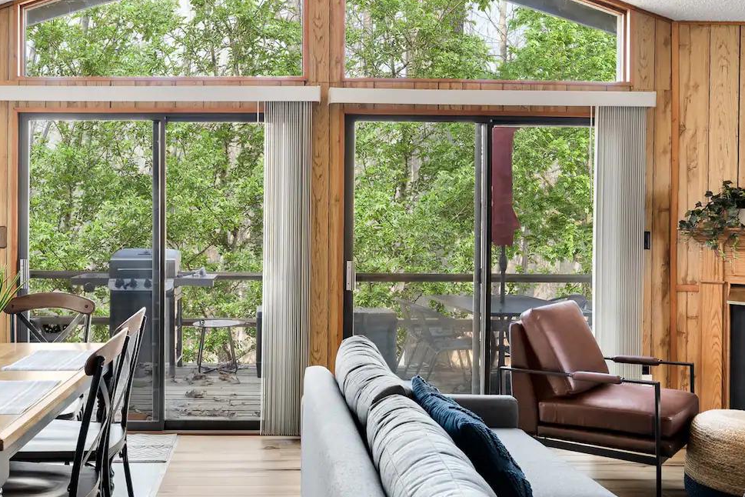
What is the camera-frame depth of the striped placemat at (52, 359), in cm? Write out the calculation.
Edges: (4, 366), (84, 365)
True size parallel to the image plane ~ 34.2 cm
Size in pixels = sqrt((84 - 4)**2 + (366 - 365)**2) = 80 px
Focal length ~ 660 px
Depth = focal length * true size / size in pixels = 660 * 34.2 / 80 = 282.2 cm
